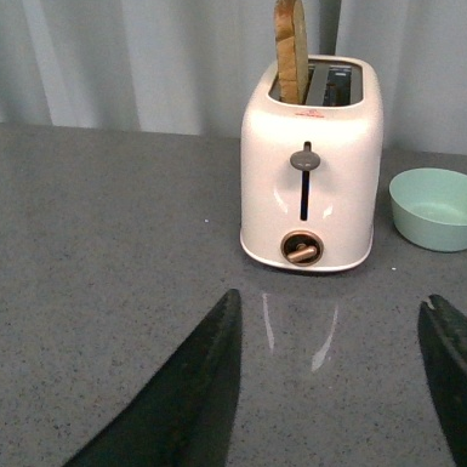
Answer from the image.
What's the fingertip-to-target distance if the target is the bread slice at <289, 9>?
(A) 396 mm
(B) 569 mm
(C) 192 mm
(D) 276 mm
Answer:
A
